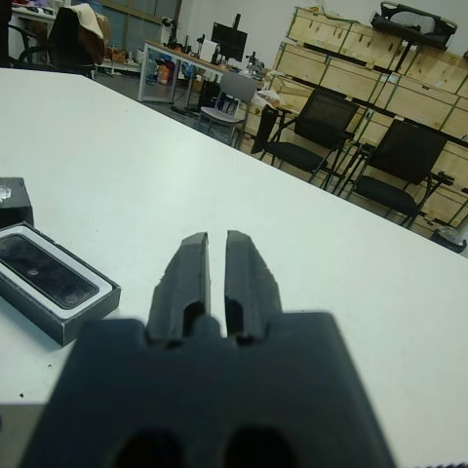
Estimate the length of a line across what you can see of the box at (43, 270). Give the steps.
Actual span: about 5.1 cm
Endpoints: (14, 306), (62, 248)
Span in pixels = sqrt((62 - 14)^2 + (306 - 248)^2) = 75 px
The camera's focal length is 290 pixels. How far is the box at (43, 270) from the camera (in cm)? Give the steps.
Depth = focal length * actual span / span in pixels = 290 * 5.1 / 75 = 19.7 cm
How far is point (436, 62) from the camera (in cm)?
235.6
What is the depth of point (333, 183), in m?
2.730
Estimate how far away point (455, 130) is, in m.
2.327
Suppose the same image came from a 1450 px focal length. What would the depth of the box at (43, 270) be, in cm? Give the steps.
Depth = focal length * actual span / span in pixels = 1450 * 5.1 / 75 = 98.6 cm
